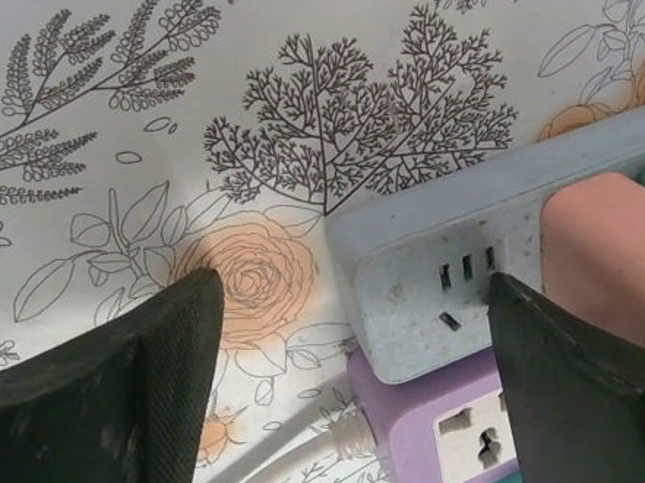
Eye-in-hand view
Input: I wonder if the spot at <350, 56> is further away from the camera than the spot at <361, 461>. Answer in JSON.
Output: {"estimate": false}
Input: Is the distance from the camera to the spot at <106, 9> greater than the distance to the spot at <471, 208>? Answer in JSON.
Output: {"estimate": false}
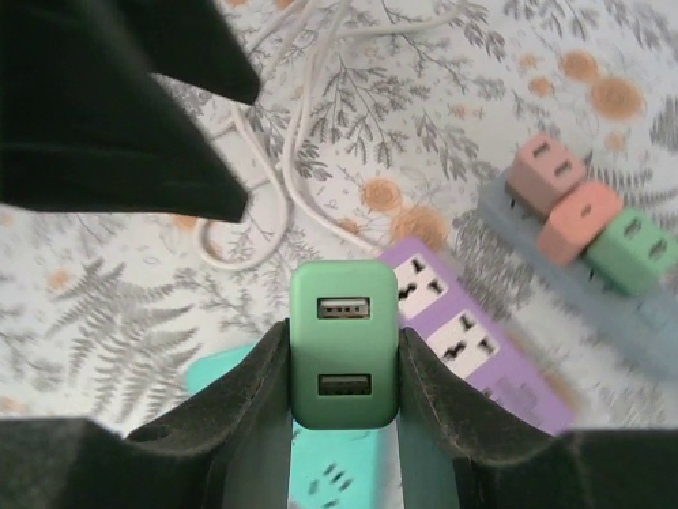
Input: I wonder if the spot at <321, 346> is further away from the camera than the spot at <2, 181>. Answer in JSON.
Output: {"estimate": false}
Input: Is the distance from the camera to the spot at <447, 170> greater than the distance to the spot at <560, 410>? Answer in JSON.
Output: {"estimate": true}
